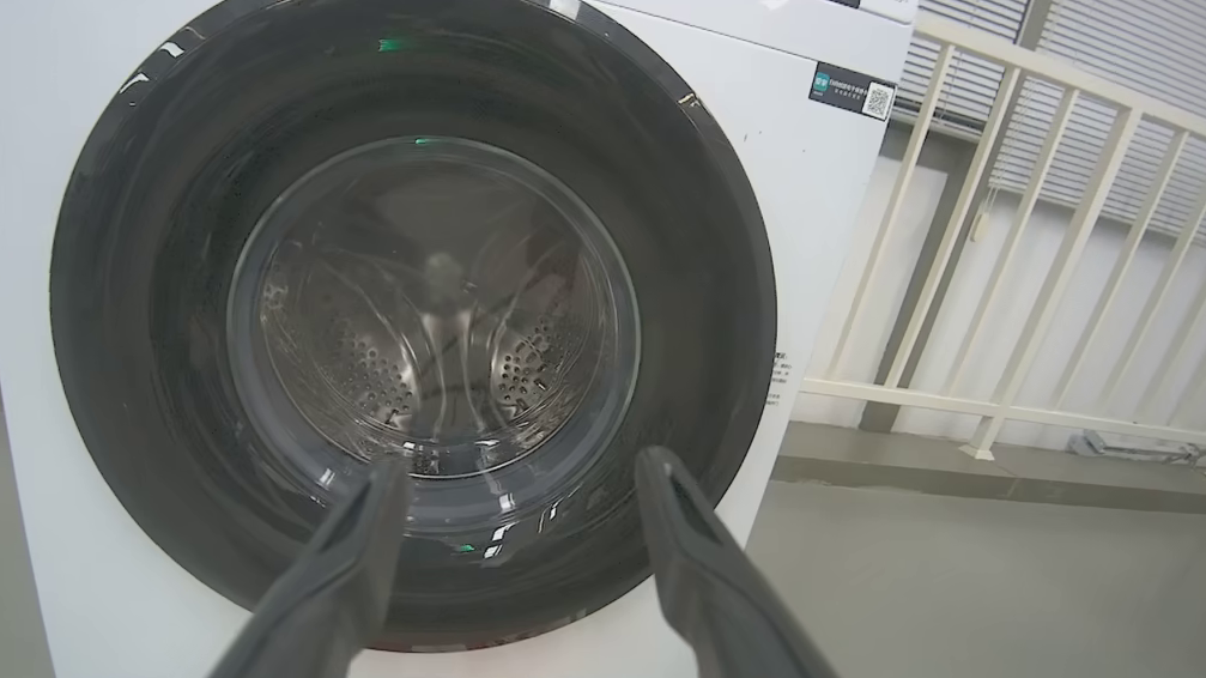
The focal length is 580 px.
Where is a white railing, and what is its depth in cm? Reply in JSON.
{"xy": [1192, 428], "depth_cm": 188.6}
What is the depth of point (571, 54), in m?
0.335
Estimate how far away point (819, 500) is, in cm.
146.8
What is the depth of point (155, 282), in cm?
36.6
